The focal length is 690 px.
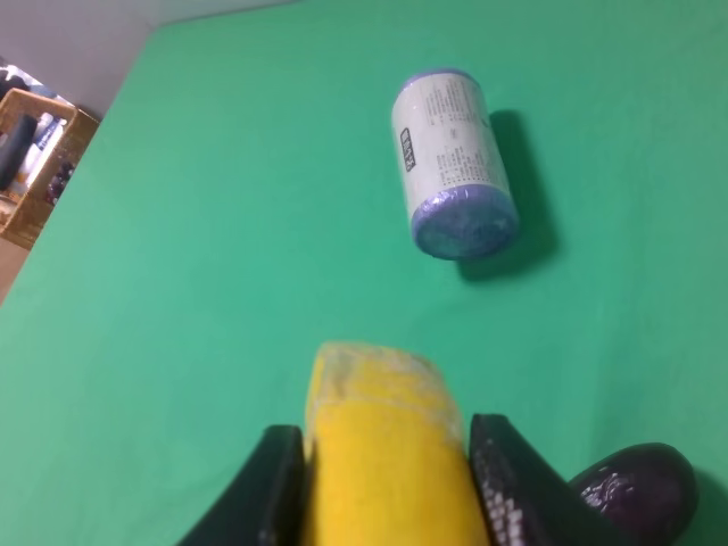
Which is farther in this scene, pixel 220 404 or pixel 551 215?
pixel 220 404

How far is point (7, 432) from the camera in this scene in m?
0.580

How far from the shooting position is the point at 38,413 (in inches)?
22.51

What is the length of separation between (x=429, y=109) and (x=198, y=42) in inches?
15.33

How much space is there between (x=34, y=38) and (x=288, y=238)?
656 millimetres

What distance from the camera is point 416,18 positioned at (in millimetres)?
550

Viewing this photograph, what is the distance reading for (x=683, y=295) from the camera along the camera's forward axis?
34.8 cm

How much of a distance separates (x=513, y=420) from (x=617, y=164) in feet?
0.521

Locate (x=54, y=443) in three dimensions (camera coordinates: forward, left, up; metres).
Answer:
(0.544, 0.243, -0.132)

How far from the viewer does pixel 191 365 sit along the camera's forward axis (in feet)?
1.664

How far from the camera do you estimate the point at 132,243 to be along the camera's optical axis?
24.15 inches

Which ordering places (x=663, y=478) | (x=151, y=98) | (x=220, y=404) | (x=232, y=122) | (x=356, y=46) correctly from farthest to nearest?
(x=151, y=98) > (x=232, y=122) > (x=356, y=46) > (x=220, y=404) > (x=663, y=478)

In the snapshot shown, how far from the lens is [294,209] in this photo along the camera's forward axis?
0.527 m

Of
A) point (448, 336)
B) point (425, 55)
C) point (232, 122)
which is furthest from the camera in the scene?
point (232, 122)

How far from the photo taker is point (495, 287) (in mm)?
406

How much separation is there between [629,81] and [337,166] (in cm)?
21.1

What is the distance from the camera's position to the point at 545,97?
448 mm

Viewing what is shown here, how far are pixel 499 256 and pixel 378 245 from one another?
0.090 meters

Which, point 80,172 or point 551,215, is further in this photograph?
point 80,172

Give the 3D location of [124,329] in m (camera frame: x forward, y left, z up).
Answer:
(0.565, 0.196, -0.045)

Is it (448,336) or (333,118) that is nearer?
(448,336)

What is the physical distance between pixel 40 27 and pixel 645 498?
929 millimetres

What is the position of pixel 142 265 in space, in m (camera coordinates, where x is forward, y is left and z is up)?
(0.591, 0.190, 0.007)
